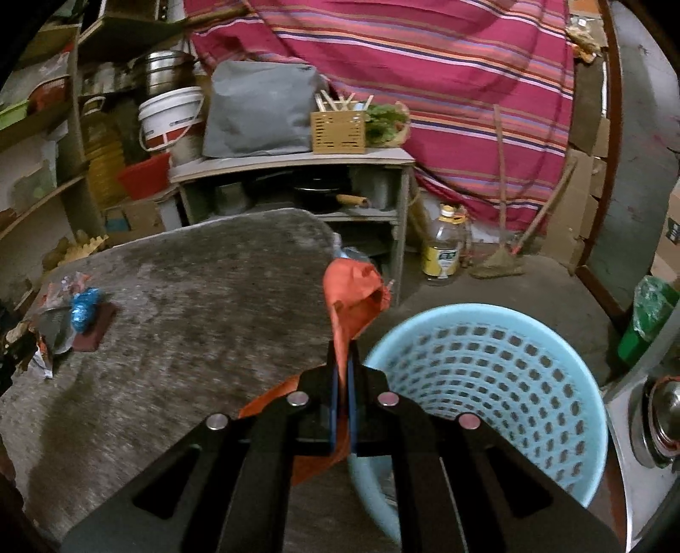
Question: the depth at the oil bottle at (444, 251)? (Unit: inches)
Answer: 38.6

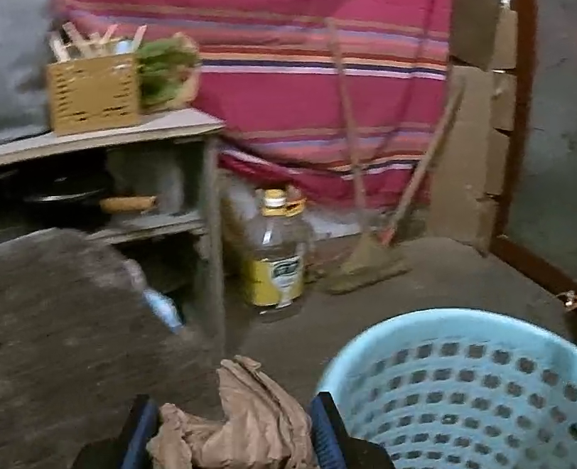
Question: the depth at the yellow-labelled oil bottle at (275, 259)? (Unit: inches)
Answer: 43.2

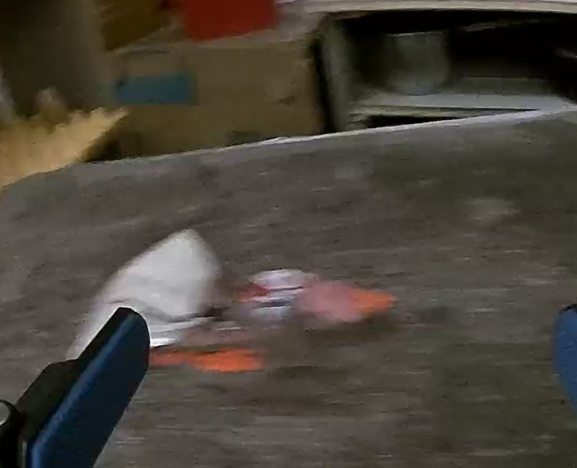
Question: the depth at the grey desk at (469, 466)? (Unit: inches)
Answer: 7.4

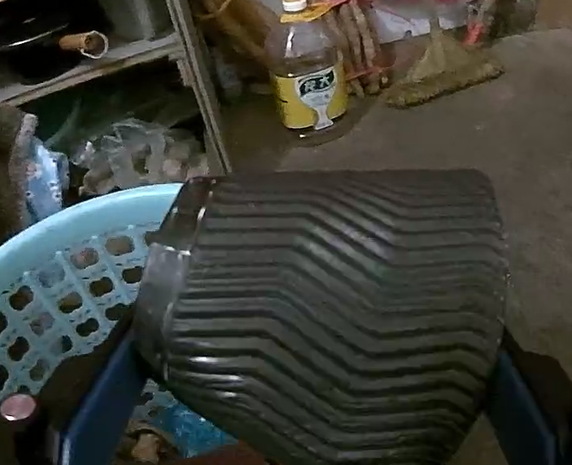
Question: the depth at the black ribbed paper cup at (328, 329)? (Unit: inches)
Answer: 3.7

